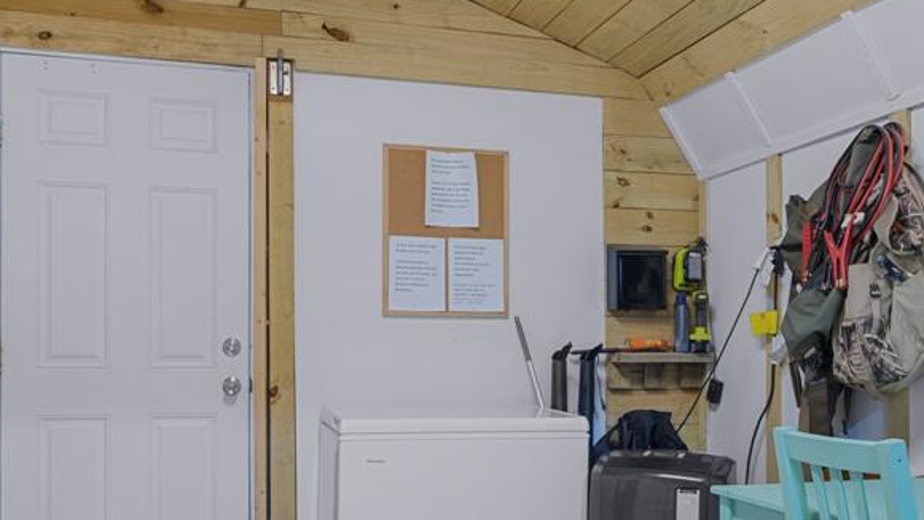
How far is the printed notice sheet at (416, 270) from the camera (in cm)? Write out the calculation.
Edges: (416, 236), (416, 314)
Physical size ~ 28.9 cm
Apparent size = 314 - 236 = 78 px
Focal length ~ 950 px
Depth = focal length * physical size / apparent size = 950 * 28.9 / 78 = 352.0 cm
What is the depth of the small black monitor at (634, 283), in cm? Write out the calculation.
Edges: (637, 246), (637, 313)
Physical size ~ 26.0 cm
Apparent size = 313 - 246 = 67 px
Depth = focal length * physical size / apparent size = 950 * 26.0 / 67 = 368.7 cm
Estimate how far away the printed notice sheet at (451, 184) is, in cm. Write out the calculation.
Edges: (451, 150), (451, 229)
Physical size ~ 29.3 cm
Apparent size = 229 - 150 = 79 px
Depth = focal length * physical size / apparent size = 950 * 29.3 / 79 = 352.3 cm
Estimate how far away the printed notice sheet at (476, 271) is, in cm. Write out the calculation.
Edges: (476, 237), (476, 314)
Physical size ~ 28.9 cm
Apparent size = 314 - 237 = 77 px
Depth = focal length * physical size / apparent size = 950 * 28.9 / 77 = 356.6 cm
